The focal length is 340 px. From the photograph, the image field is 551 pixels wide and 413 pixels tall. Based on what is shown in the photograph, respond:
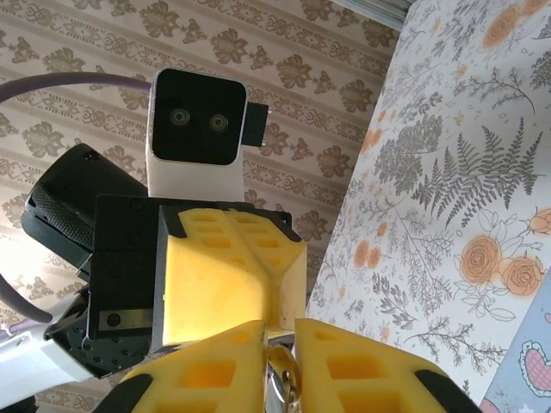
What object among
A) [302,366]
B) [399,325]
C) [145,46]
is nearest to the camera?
[302,366]

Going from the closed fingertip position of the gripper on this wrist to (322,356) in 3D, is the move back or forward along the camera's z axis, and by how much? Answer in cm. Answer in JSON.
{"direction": "back", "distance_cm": 2.4}

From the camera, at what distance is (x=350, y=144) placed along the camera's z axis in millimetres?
699

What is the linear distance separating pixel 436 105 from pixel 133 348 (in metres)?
0.408

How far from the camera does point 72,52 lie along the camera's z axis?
0.614 m

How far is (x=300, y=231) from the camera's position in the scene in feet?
2.326

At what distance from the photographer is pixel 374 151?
548 millimetres

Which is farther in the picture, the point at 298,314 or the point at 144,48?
the point at 144,48

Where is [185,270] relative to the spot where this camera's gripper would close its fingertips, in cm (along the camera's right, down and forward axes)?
(-2.9, -1.6, 0.8)

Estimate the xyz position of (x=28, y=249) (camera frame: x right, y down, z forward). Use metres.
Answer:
(-0.479, 0.084, 0.638)

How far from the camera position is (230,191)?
0.170 meters

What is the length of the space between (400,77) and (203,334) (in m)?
0.547

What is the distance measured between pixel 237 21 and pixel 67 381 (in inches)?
24.79

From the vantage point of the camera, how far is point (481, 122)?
0.318m

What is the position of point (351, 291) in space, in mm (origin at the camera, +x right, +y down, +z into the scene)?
(103, 119, 472)

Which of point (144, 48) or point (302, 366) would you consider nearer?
point (302, 366)

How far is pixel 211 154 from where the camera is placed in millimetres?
162

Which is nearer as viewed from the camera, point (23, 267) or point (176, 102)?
point (176, 102)

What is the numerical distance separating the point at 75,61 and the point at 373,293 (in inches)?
25.71

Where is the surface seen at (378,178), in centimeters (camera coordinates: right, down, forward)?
(15.0, -4.2, 50.4)

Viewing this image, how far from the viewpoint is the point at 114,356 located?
24.2 cm

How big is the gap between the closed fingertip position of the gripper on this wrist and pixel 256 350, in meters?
0.022

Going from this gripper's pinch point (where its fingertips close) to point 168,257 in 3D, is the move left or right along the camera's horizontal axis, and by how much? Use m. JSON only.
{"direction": "left", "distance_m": 0.036}

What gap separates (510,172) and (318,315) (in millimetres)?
385

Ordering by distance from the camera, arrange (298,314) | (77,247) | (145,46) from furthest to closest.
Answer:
(145,46) → (77,247) → (298,314)

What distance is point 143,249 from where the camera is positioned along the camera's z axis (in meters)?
0.151

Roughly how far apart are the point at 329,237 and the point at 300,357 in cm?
65.3
